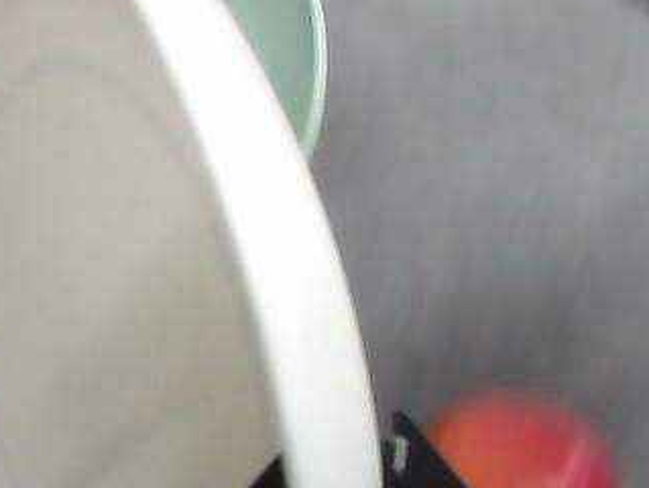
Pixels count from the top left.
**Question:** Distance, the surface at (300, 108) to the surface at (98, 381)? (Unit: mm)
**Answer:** 210

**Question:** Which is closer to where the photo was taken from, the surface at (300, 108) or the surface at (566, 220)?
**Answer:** surface at (300, 108)

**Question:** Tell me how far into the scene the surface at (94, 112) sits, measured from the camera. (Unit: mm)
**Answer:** 169

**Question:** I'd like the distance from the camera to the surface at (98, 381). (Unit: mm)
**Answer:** 188

